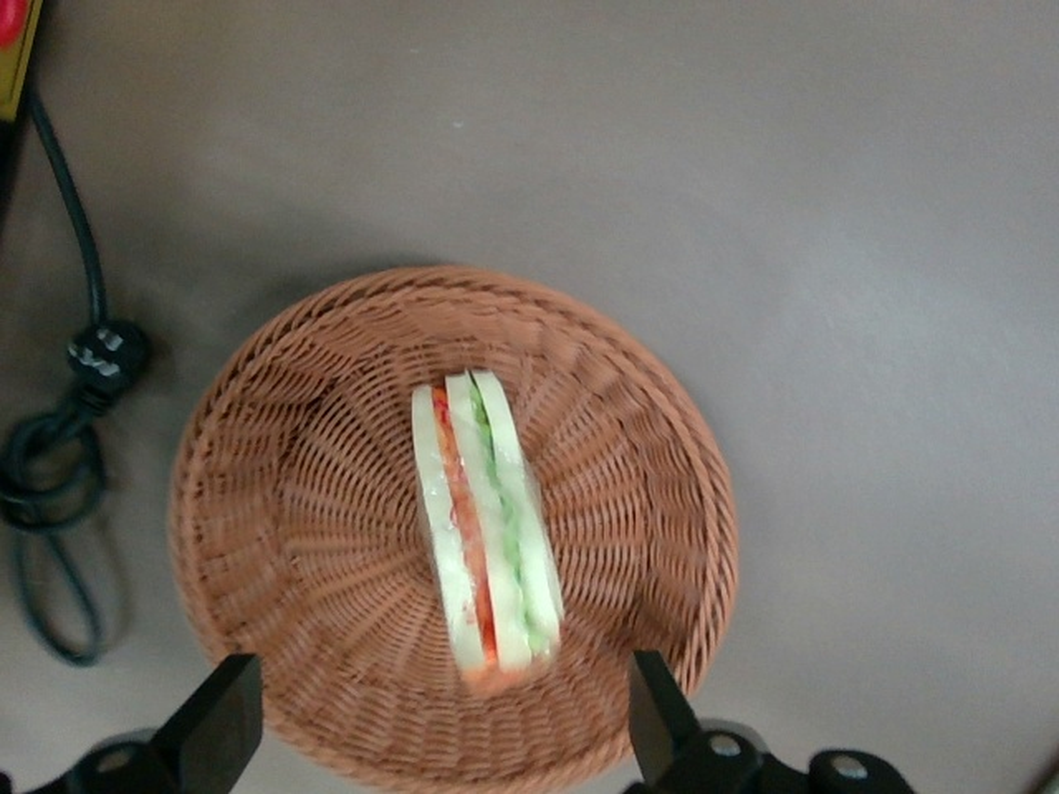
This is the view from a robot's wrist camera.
Q1. Give the true size of the sandwich at (493, 563) along its longest axis. (Unit: meters) Answer in JSON.
A1. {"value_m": 0.149}

Q2. width of the sandwich at (493, 563), in meters? Answer in JSON.
A2. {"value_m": 0.050}

Q3. How much is the distance from the coarse woven wicker basket at (303, 558) to the sandwich at (493, 563), in meters? Answer in JSON.
A3. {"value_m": 0.158}

Q4. What distance is the coarse woven wicker basket at (303, 558) from the camera at, in meters? Answer in JSON.
A4. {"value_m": 0.373}

Q5. How far is the sandwich at (493, 563) from where the picture was taken, in meters? Answer in JSON.
A5. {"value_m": 0.270}

